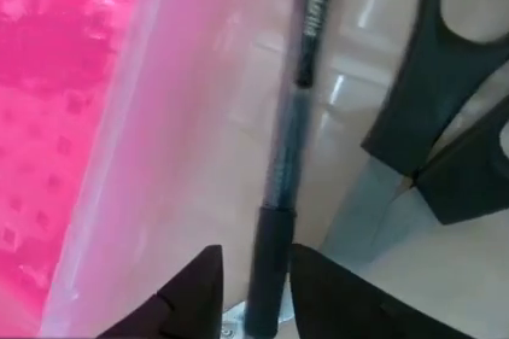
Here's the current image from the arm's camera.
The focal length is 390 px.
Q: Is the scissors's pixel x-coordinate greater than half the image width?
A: Yes
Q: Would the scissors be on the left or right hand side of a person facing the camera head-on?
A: Left
